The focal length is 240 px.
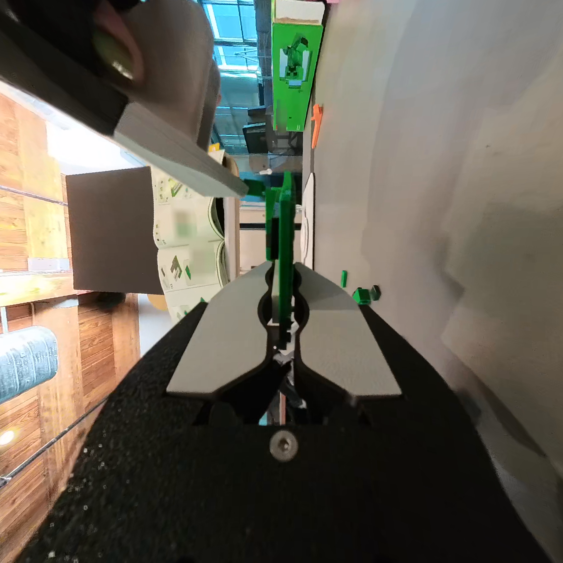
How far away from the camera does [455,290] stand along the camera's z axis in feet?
0.305

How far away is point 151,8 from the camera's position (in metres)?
0.082

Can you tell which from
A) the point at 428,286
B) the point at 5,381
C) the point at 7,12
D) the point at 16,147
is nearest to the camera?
the point at 7,12

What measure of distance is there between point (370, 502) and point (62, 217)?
3.613 m

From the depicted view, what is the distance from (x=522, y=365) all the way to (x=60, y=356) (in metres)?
3.719

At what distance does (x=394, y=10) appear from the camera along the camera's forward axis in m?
0.143

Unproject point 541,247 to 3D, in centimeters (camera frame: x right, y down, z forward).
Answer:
(7.0, -0.9, 6.3)

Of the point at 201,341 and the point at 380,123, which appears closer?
the point at 201,341

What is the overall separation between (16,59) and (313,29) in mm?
428

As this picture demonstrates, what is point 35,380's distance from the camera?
1800 millimetres

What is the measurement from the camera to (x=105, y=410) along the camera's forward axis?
0.059m

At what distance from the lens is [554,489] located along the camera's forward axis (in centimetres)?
6.0

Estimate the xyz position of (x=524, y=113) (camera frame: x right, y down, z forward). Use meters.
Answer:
(0.070, -0.048, 0.068)

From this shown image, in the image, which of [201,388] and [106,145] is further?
[106,145]

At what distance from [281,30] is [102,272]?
1.999 feet

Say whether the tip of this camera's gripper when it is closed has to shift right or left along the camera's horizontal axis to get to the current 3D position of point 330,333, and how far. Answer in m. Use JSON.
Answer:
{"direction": "right", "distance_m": 0.017}

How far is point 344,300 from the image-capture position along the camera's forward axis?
9.7 cm

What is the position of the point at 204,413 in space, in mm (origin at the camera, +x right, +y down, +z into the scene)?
(-20, 34, 61)

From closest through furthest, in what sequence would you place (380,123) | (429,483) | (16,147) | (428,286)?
1. (429,483)
2. (428,286)
3. (380,123)
4. (16,147)

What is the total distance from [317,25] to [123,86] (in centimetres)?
40.4

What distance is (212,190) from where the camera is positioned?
113 millimetres

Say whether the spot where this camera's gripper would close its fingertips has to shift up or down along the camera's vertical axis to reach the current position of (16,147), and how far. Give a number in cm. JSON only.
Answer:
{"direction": "up", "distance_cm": 137.0}

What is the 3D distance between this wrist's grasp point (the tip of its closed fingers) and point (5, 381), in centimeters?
243.6

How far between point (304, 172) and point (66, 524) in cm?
64.1

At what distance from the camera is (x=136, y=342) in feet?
13.035

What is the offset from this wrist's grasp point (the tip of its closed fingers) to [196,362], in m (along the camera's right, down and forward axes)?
(-0.026, 0.034, -0.073)

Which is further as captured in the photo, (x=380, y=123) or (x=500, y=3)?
(x=380, y=123)
